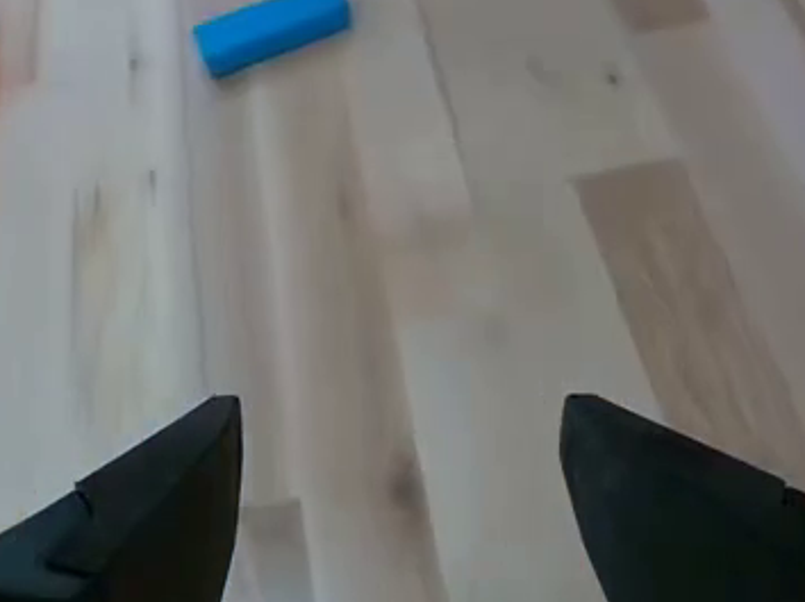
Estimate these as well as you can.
Based on this photo, does the blue bar @ (296, 17) appear left of the end effector? Write 1 for yes and 0 for no.
1
Would a 50 cm advance of the gripper leave its fingertips short of the spot where they're even with the blue bar @ (296, 17)? Write 1 for yes and 0 for no.
0
